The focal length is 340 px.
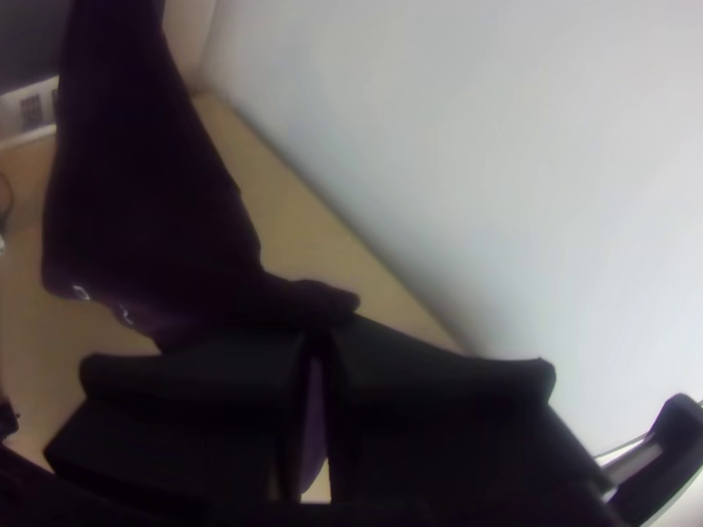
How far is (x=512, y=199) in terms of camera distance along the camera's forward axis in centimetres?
56.8

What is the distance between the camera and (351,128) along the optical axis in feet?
2.392

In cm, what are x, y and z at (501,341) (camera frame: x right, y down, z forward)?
(34.8, 18.6, 71.1)

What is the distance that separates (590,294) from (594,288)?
1.5 centimetres

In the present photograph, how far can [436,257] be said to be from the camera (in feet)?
2.415

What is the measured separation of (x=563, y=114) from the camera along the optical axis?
43.4 centimetres

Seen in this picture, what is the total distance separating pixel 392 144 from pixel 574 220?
407mm

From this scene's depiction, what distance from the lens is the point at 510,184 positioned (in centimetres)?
55.9

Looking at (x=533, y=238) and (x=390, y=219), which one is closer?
(x=533, y=238)

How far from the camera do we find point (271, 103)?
0.856 m

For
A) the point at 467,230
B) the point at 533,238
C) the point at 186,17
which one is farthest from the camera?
the point at 186,17

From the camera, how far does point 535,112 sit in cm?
46.7

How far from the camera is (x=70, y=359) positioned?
13.51 inches

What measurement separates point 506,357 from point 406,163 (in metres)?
0.507

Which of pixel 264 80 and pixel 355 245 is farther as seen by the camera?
pixel 264 80

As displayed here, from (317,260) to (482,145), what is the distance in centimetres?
37.9

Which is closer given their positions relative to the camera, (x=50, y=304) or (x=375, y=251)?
(x=50, y=304)

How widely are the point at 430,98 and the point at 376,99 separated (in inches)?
5.09

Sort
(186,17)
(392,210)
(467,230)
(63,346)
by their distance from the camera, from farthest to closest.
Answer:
(186,17) > (392,210) > (467,230) > (63,346)

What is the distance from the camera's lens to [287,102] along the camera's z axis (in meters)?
0.820

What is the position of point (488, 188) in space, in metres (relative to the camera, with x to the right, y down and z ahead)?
(0.264, -0.135, 0.591)

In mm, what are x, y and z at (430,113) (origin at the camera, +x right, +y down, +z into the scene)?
(159, -287, 596)

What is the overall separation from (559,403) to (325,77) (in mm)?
980
